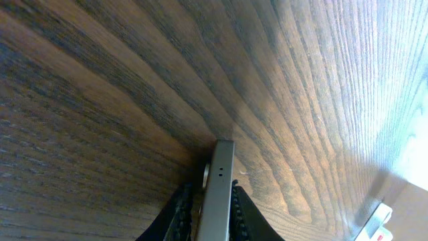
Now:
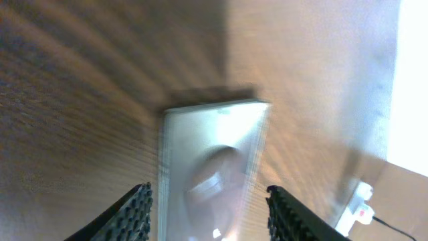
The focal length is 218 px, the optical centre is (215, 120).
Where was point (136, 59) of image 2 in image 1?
[179, 87]
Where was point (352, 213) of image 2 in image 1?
[370, 236]
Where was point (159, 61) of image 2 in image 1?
[205, 88]
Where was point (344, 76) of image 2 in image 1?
[389, 98]
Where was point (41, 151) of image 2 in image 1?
[53, 203]
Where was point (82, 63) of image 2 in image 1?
[113, 94]
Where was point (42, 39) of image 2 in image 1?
[65, 64]
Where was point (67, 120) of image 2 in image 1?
[88, 165]
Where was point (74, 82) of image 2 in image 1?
[101, 118]
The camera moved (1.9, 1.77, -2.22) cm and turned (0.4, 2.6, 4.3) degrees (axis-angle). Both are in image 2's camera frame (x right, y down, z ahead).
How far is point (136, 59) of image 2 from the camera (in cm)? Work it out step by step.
Match in image 1: (179, 87)
Lens distortion: small
With the camera's turn undone = (179, 87) rotated by (-0.4, -2.6, -4.3) degrees = (166, 91)
Parallax in y = 91 - 59 = 32 px
Pixels from centre = 91 - 120 = -29 px
Depth = (focal length * move down - pixels from centre * move ahead) / parallax = (218 * 1.77 - (-29) * (-2.22)) / 32 = (385.86 - 64.38) / 32 = 321.48 / 32 = 10.0 cm
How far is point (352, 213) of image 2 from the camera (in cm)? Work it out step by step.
Match in image 1: (370, 236)
Lens distortion: small
With the camera's turn undone = (370, 236) rotated by (-0.4, -2.6, -4.3) degrees = (364, 223)
Parallax in x = 364 - 352 = 12 px
Pixels from centre = 364 - 215 = 149 px
Depth = (focal length * move right - pixels from centre * move ahead) / parallax = (218 * 1.9 - 149 * (-2.22)) / 12 = (414.2 - (-330.78)) / 12 = 744.98 / 12 = 62.1 cm
